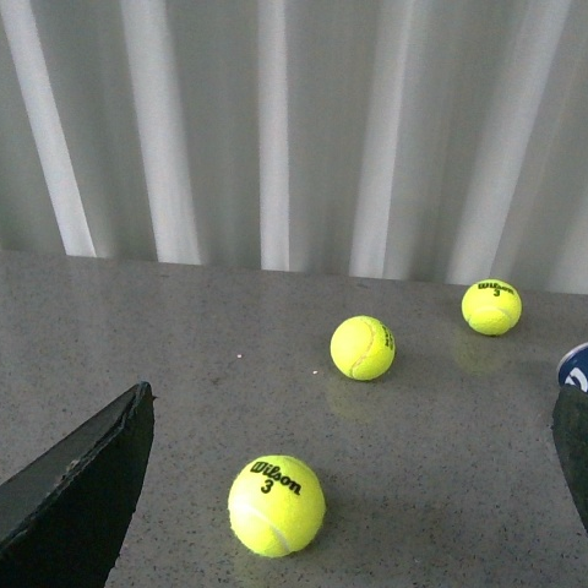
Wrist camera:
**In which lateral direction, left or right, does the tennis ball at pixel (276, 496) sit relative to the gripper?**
Left.

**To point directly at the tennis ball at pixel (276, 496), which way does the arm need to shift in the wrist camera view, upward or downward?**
Down.

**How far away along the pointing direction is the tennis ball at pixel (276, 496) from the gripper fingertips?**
142 millimeters.

